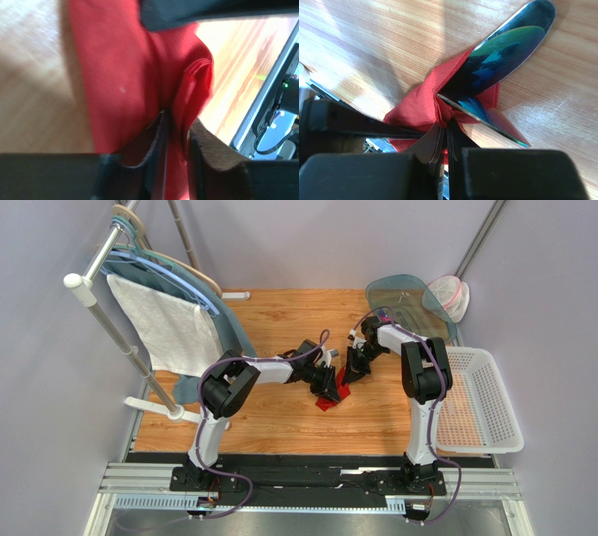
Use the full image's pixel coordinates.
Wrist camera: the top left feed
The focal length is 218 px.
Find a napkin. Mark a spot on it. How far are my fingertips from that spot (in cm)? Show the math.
Where the fingertips would meet: at (176, 116), depth ≈ 14.9 cm
Napkin: at (126, 66), depth ≈ 10.4 cm
Forward = object depth − fingertip depth = 10.4 − 14.9 = -4.5 cm
Right of the fingertips ≈ -2.4 cm
Down from the fingertips ≈ -2.9 cm
Straight-line distance = √(forward² + right² + down²) = √((-4.5)² + (-2.4)² + (-2.9)²) = 5.9 cm
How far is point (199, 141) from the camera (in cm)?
9.0
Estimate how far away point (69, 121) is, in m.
0.098
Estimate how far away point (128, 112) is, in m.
0.111
